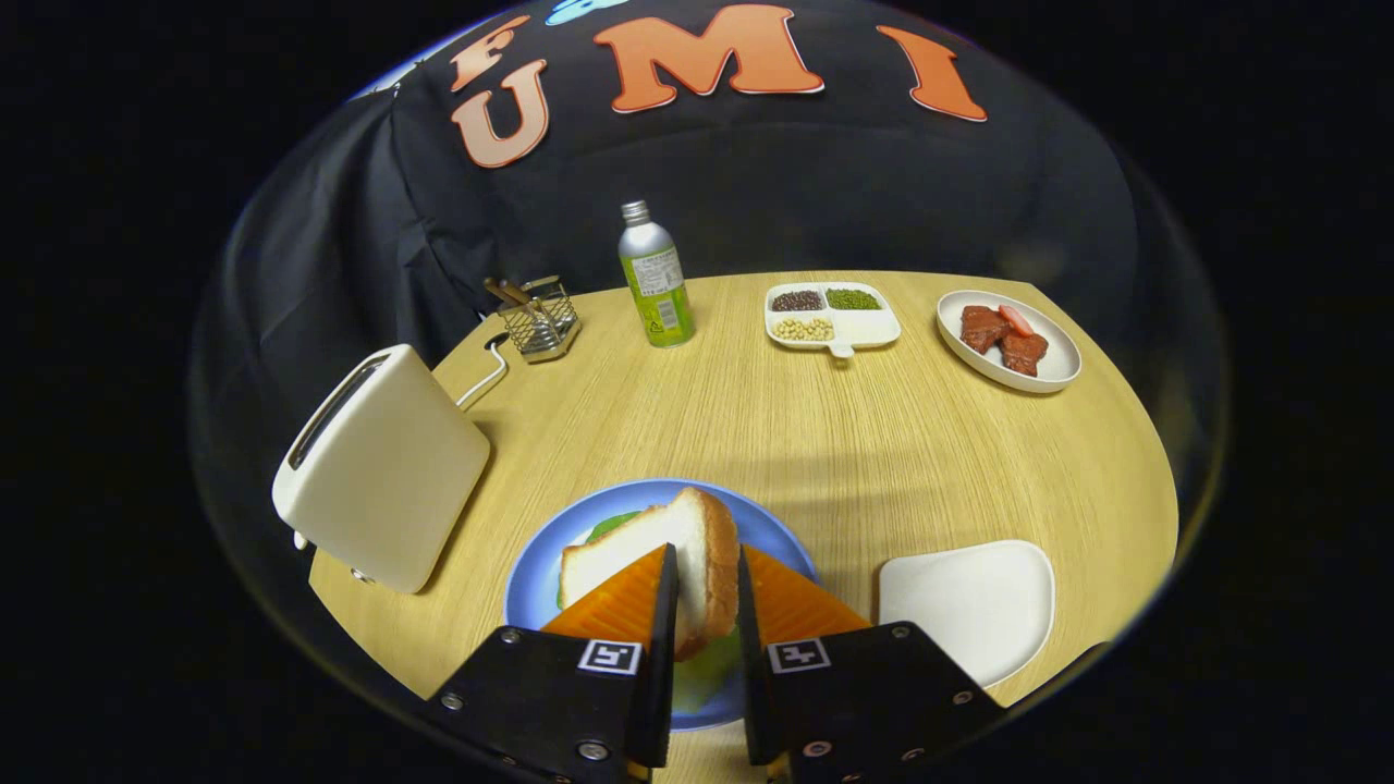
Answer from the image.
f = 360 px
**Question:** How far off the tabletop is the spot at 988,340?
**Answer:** Its height is 0.028m.

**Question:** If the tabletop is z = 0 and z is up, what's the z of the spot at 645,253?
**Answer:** It's 0.142m up.

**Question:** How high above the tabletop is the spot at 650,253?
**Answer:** Its height is 0.141m.

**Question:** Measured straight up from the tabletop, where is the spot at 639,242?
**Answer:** It's 0.157m up.

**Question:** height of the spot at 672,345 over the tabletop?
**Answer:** Its height is 0.000m.

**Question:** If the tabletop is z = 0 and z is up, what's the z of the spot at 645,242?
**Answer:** Its height is 0.155m.

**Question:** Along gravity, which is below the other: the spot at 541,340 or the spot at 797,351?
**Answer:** The spot at 797,351 is lower.

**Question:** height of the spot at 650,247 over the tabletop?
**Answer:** Its height is 0.147m.

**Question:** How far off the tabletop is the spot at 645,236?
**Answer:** It's 0.161m up.

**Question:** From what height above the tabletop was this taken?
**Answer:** The camera is at 0.243m.

